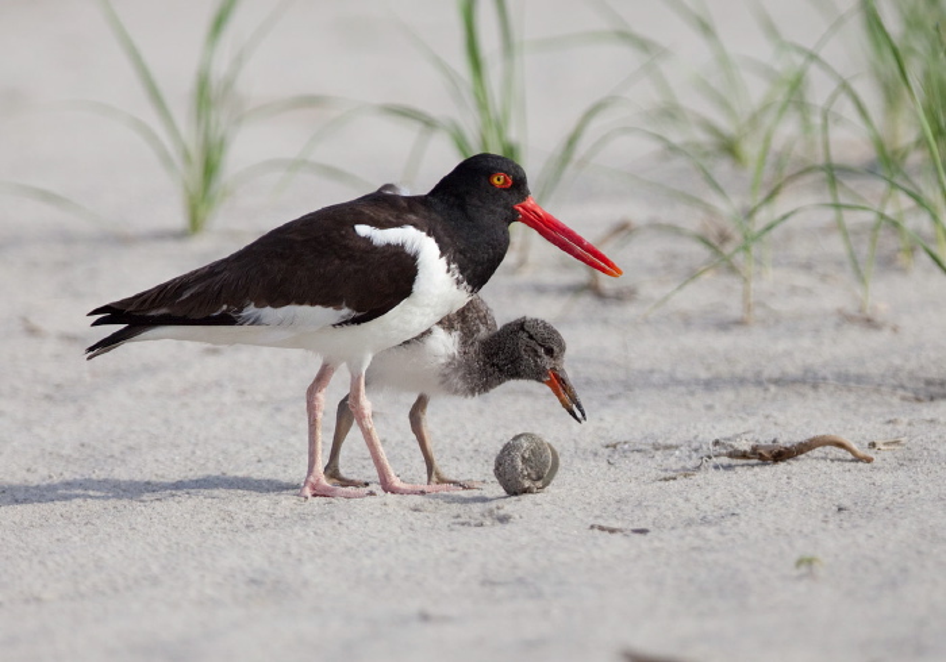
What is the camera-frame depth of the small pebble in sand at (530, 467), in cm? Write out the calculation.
Edge pixels: (493, 464), (560, 464)
Real span across the line of sight ≈ 21.6 cm
Apparent span = 560 - 493 = 67 px
Focal length ≈ 2600 px
Depth = focal length × real span / apparent span = 2600 × 21.6 / 67 = 838.2 cm
